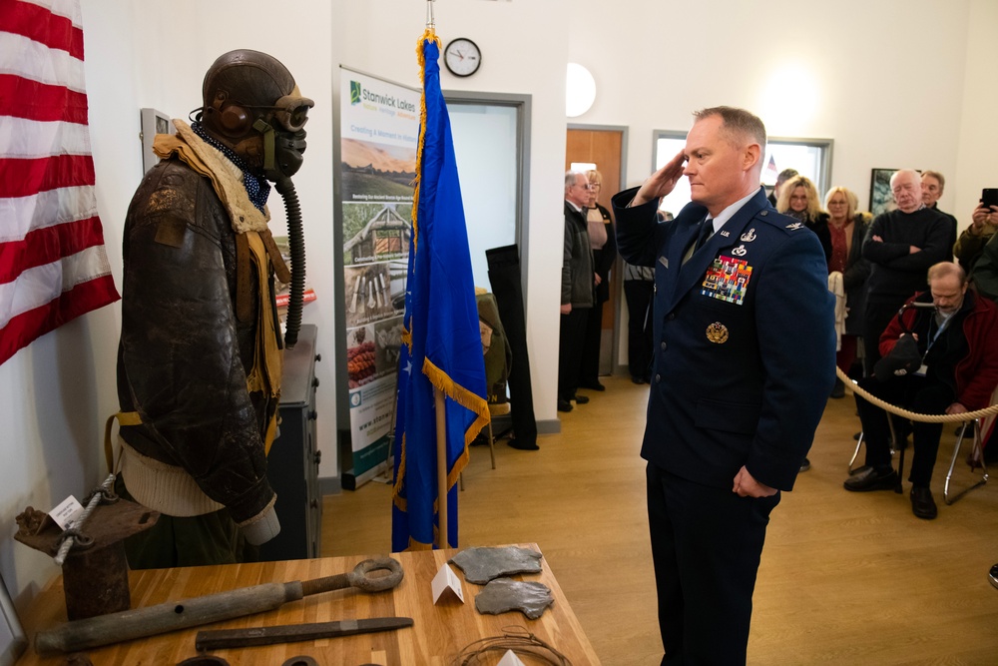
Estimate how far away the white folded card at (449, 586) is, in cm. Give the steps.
Edges: (446, 563), (462, 603)
Actual size across the view ≈ 8.3 cm
Apparent size = sqrt((462 - 446)^2 + (603 - 563)^2) = 43 px
Focal length ≈ 710 px
Depth = focal length * actual size / apparent size = 710 * 8.3 / 43 = 137.0 cm
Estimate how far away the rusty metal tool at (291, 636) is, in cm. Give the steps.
Edges: (194, 642), (413, 620)
Actual size across the view ≈ 37.7 cm
Apparent size = sqrt((413 - 194)^2 + (642 - 620)^2) = 220 px
Depth = focal length * actual size / apparent size = 710 * 37.7 / 220 = 121.7 cm
